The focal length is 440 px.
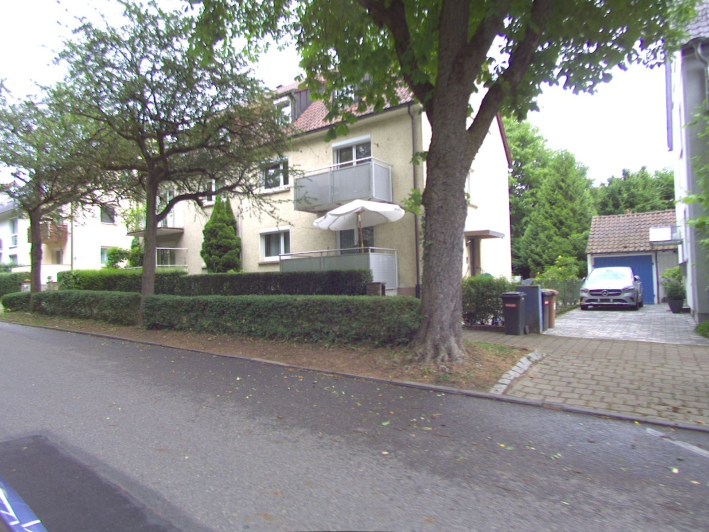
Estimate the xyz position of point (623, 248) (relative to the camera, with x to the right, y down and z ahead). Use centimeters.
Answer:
(1189, -76, 1981)

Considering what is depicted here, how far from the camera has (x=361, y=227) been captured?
1560 centimetres

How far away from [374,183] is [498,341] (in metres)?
7.23

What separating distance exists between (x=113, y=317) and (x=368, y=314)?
8807mm

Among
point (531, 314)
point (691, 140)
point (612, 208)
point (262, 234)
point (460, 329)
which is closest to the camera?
point (460, 329)

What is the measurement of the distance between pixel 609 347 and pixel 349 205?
26.5 feet

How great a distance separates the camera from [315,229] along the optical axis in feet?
57.0

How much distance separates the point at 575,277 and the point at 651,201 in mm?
20060

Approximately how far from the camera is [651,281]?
19387mm

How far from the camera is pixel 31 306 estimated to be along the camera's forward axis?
657 inches

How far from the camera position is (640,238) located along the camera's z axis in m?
20.0

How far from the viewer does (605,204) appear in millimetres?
32283

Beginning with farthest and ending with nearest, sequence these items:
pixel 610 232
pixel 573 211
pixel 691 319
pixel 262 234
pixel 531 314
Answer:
pixel 573 211, pixel 610 232, pixel 262 234, pixel 691 319, pixel 531 314

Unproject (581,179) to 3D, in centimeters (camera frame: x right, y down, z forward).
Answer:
(1289, -478, 2542)

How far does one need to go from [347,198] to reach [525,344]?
8.19 metres

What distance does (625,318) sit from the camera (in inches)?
502

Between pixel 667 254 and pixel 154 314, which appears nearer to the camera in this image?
pixel 154 314

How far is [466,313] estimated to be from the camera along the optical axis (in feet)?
22.5

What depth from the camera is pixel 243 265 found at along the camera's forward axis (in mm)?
19705

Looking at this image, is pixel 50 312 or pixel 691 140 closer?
pixel 691 140

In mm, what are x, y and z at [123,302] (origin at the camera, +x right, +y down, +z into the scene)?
(-6470, 988, 12268)

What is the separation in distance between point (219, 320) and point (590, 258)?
693 inches

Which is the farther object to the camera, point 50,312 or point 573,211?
point 573,211
